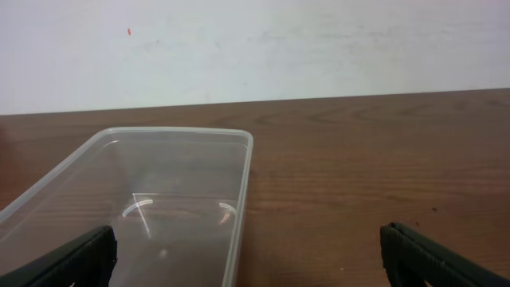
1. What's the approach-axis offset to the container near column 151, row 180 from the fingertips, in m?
0.241 meters
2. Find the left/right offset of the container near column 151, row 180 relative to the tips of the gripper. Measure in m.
0.152 meters left
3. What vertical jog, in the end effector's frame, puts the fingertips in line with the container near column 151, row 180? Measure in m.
0.139 meters down
